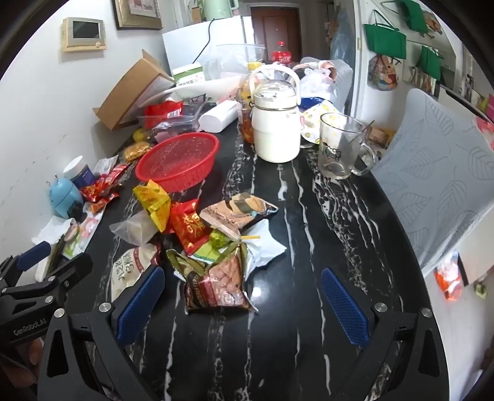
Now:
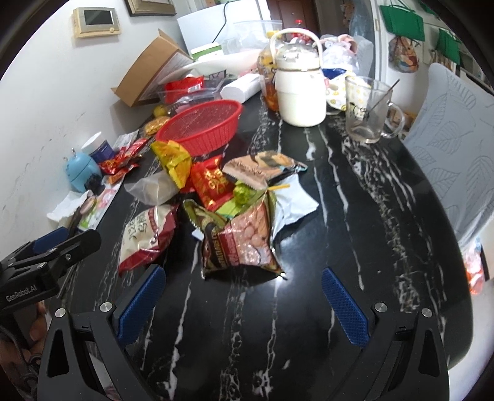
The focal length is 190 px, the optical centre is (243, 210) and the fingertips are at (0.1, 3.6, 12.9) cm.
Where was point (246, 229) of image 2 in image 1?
[222, 279]
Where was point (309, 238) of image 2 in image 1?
[277, 278]
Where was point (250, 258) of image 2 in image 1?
[226, 301]
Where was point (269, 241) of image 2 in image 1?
[241, 287]
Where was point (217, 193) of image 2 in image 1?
[195, 237]
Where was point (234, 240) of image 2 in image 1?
[212, 288]
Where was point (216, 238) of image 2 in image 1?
[197, 286]
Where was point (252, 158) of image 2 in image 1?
[227, 203]
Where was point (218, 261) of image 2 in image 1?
[199, 303]
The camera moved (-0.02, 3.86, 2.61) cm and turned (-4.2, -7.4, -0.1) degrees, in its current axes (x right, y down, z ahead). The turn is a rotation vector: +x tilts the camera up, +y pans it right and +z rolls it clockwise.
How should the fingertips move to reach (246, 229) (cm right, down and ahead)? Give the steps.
In image 1: (222, 279)
Lens distortion: too large to triangulate
Depth by eye: about 15.7 cm
Right of the camera = (x - centre x) * depth / focal length = (246 - 243) * 15.7 / 190 = 0.2 cm
Down from the camera = (y - centre y) * depth / focal length = (229 - 210) * 15.7 / 190 = 1.6 cm
From the fingertips = (right, down, depth) - fingertips = (0.2, 1.6, 15.7) - (0.1, 3.6, 12.9) = (0.1, -2.0, 2.8) cm
Is that point where the fingertips would close? no
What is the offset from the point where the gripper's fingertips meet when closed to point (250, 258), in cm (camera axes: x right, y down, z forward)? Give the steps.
In image 1: (226, 301)
Lens distortion: too large to triangulate
Depth by eye: about 15.9 cm
Right of the camera = (x - centre x) * depth / focal length = (250 - 243) * 15.9 / 190 = 0.6 cm
Down from the camera = (y - centre y) * depth / focal length = (258 - 210) * 15.9 / 190 = 4.0 cm
From the fingertips = (right, down, depth) - fingertips = (0.6, 4.0, 15.9) - (0.1, 3.6, 12.9) = (0.5, 0.4, 3.0) cm
Is that point where the fingertips would close? no
